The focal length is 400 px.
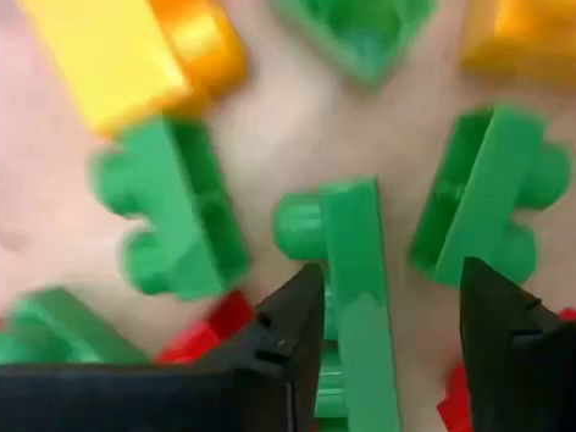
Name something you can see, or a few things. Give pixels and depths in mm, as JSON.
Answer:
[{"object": "green block", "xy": [349, 302], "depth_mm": 133}]

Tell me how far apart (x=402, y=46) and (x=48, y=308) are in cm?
16.6

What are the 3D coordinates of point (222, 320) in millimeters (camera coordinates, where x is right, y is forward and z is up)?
(-24, 150, -39)

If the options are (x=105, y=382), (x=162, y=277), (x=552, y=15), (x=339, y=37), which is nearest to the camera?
(x=105, y=382)

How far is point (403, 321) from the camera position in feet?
0.544

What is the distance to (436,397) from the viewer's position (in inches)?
6.57

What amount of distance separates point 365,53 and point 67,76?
0.327ft

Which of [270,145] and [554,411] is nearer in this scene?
[554,411]

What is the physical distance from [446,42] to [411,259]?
0.088 m

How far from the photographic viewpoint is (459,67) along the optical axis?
15.3 cm

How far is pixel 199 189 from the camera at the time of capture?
146mm

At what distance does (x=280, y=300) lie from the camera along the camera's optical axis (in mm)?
88

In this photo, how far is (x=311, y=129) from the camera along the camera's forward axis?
0.533 ft

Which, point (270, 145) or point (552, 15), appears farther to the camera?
point (270, 145)

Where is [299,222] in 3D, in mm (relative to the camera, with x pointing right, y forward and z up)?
(4, 139, -2)

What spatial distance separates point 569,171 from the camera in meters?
0.128

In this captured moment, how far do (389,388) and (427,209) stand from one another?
0.069 m

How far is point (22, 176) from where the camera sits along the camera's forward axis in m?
0.178
